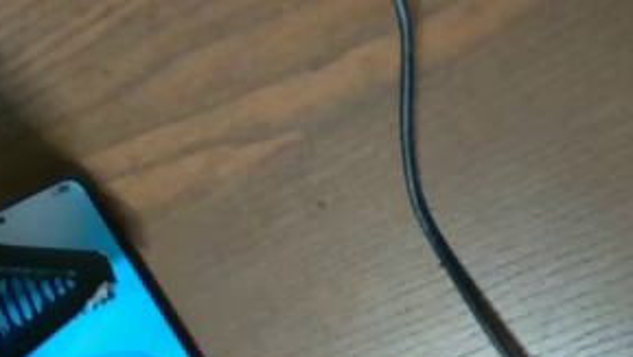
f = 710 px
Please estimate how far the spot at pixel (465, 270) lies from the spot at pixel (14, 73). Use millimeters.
approximately 220 millimeters

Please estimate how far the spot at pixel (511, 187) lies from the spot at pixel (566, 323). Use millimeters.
approximately 57 millimeters

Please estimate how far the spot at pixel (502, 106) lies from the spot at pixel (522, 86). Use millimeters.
approximately 10 millimeters

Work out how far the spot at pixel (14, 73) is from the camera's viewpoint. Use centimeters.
approximately 33.9 centimeters

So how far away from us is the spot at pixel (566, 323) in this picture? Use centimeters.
approximately 26.5 centimeters

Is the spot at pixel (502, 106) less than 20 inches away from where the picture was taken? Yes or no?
yes

